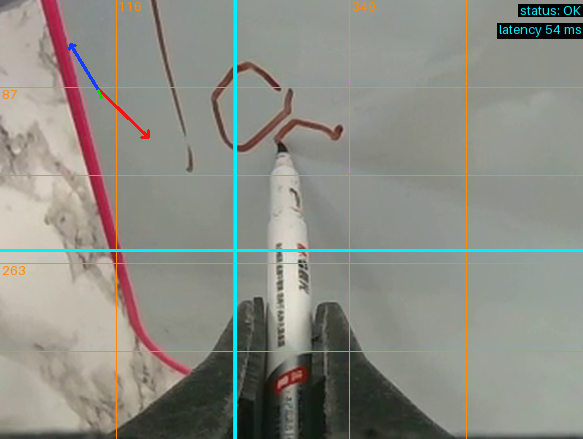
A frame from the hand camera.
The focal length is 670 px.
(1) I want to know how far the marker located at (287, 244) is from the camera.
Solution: 6.2 inches
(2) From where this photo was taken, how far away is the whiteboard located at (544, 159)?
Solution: 6.2 inches
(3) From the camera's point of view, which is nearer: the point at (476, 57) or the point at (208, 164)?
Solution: the point at (476, 57)
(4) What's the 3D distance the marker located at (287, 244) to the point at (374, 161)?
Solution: 1.7 inches
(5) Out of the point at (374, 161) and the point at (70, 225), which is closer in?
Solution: the point at (374, 161)
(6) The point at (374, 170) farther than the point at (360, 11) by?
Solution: 1.2 inches
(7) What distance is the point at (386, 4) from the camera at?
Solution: 6.0 inches
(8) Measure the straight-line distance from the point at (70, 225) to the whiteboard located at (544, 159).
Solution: 11.9 inches
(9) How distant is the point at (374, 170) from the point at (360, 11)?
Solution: 1.8 inches
